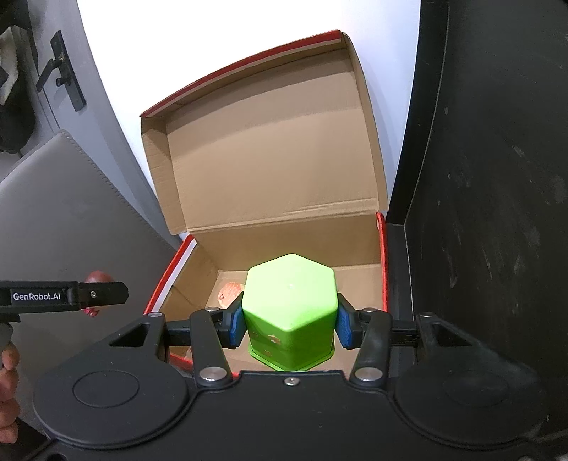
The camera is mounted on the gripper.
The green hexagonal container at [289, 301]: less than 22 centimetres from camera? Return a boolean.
true

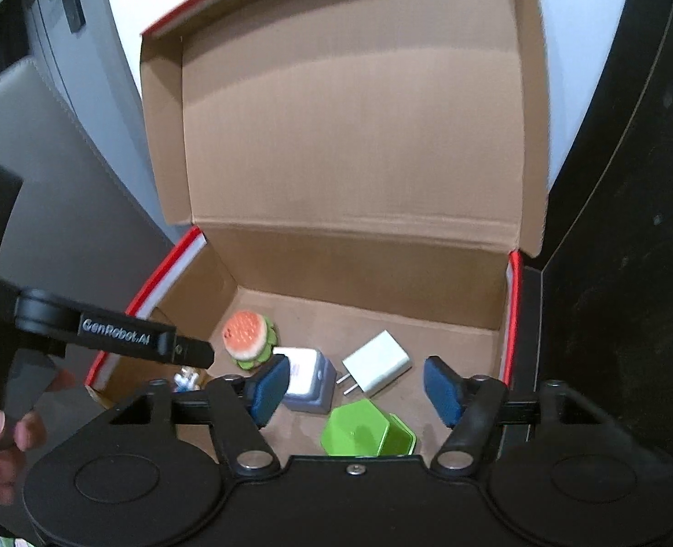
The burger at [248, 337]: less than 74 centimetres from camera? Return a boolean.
true

